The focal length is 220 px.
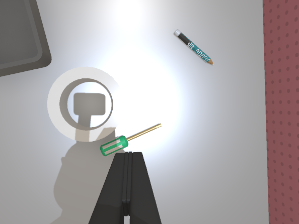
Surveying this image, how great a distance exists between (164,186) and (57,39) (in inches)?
12.08

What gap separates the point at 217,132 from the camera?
39.1 cm

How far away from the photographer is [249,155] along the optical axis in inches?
15.81

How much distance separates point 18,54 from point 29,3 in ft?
0.27

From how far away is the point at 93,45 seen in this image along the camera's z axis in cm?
35.6

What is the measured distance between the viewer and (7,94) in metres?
0.34

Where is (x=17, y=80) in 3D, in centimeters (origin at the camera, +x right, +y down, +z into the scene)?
(-21.0, -5.0, 34.0)

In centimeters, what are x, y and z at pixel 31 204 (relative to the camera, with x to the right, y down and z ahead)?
(-19.3, 15.2, 34.9)

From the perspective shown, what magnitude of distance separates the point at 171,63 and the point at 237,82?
12.7 centimetres

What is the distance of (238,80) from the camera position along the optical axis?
394mm

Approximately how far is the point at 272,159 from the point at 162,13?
737 millimetres

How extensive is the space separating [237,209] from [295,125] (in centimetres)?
46.9

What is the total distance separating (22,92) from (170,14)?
278 millimetres

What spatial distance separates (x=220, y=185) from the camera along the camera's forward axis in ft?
1.30

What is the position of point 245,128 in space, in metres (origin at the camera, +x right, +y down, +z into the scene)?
(0.177, 0.030, 0.399)

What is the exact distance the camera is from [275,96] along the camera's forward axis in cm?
80.1

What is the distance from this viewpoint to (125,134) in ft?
1.21

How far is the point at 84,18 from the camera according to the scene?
1.156 feet
